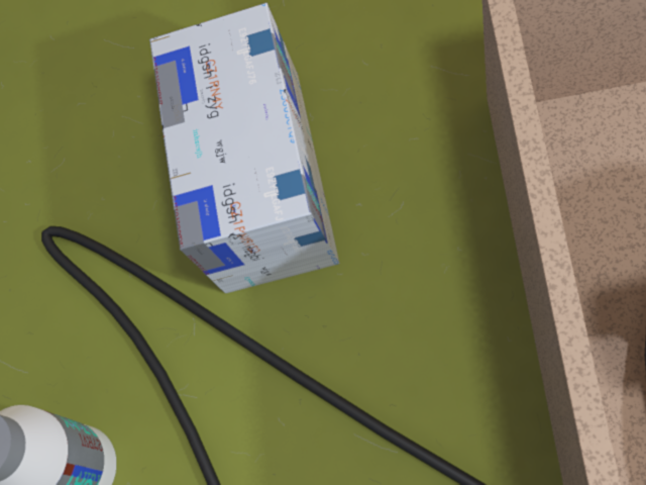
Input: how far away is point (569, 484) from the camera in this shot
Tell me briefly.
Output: Somewhere near 37.6 cm.
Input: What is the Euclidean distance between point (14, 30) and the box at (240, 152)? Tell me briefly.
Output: 25.0 cm or so.
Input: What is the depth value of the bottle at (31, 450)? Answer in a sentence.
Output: It's about 38.8 cm away.
